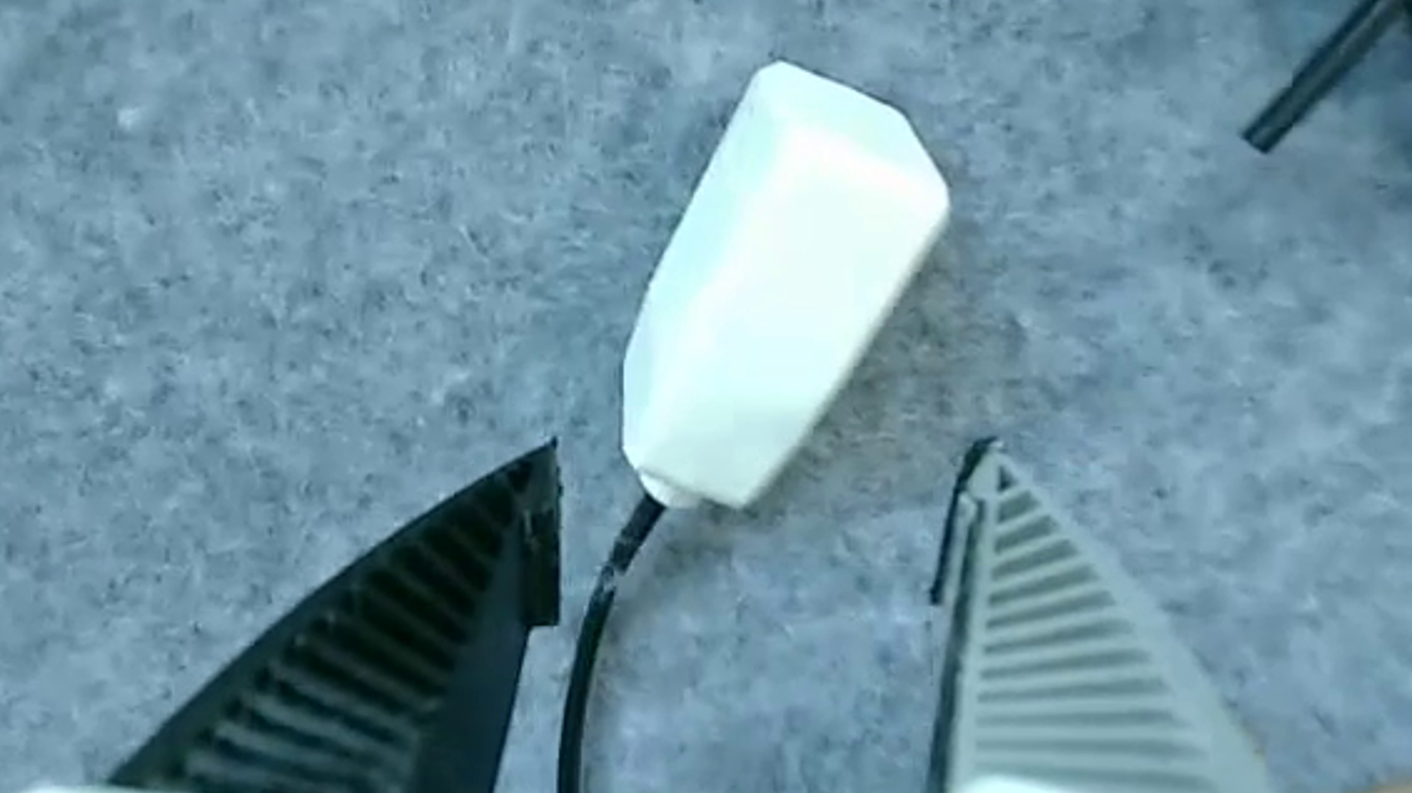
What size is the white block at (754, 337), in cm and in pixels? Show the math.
Real span: about 5.9 cm
Opposite edges: (669, 508), (873, 100)
Span in the image = sqrt((873 - 669)^2 + (508 - 100)^2) = 456 px
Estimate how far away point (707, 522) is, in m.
0.172
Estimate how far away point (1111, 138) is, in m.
0.147
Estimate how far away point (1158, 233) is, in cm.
14.9
